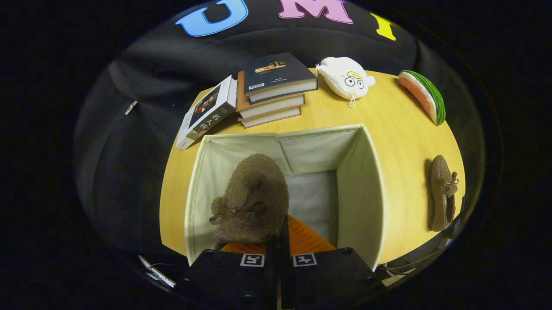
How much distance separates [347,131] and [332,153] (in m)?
0.057

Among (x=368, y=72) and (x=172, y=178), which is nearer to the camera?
(x=172, y=178)

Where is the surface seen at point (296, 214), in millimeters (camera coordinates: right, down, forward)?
(31, 118, 251)

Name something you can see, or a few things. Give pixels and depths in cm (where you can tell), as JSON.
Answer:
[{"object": "watermelon-slice toy", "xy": [424, 97]}, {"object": "fuzzy brown shoe", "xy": [252, 198]}, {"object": "cream fabric storage box", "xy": [364, 181]}, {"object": "white plush pouch", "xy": [345, 77], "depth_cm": 29.4}, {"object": "wooden table", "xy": [388, 125], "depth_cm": 30.3}]

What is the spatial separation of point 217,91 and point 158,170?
0.695 meters

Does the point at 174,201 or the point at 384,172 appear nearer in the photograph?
the point at 384,172

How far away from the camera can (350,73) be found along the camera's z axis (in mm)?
285

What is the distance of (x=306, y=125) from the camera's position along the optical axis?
35.1cm

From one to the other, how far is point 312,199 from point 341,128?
0.566ft

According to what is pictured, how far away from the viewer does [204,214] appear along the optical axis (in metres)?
0.129

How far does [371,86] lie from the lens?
1.235ft

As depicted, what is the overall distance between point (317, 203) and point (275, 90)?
28.4 centimetres

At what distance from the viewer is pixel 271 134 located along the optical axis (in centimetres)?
15.4

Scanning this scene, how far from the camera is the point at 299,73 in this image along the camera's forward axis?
273 mm

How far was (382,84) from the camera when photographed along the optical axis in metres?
0.375

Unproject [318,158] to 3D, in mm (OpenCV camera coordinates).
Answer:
(58, -3, 209)

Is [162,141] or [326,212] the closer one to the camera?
[326,212]

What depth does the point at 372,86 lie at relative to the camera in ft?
1.233
